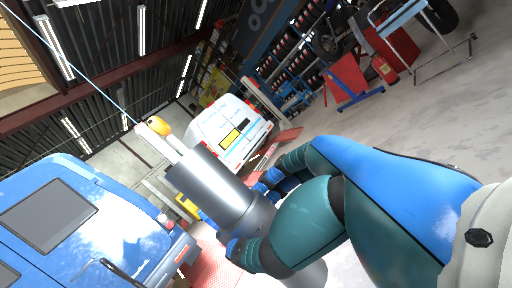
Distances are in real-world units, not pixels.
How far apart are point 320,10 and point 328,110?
2869mm

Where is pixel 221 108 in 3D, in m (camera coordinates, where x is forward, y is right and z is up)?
(4.450, -0.811, 0.834)

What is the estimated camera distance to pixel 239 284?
1.997 m

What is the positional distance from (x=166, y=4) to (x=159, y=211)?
597.3cm

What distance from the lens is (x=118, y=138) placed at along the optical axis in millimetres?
9274

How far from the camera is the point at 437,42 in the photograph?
2.624m

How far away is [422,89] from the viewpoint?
2.080m

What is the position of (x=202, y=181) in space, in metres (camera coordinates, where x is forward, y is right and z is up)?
(0.143, -0.040, -0.028)

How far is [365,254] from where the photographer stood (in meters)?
0.060

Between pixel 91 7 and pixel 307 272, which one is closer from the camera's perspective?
pixel 307 272

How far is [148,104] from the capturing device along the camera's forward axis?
31.263 feet

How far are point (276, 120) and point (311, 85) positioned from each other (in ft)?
8.170

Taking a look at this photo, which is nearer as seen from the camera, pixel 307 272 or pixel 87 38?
pixel 307 272

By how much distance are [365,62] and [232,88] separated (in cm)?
506.8

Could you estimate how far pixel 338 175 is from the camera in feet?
0.294

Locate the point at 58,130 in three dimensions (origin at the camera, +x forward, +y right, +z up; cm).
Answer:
(615.2, -641.8, 43.9)

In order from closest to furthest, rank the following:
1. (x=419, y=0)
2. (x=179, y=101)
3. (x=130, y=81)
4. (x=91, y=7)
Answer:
(x=419, y=0) < (x=91, y=7) < (x=130, y=81) < (x=179, y=101)

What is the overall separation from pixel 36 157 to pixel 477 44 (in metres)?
10.618

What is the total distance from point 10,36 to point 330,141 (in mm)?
6349

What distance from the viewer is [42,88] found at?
15.798 ft

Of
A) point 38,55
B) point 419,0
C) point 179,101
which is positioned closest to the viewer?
point 419,0

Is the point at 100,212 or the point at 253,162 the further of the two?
the point at 253,162

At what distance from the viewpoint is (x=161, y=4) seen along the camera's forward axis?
554.8 centimetres
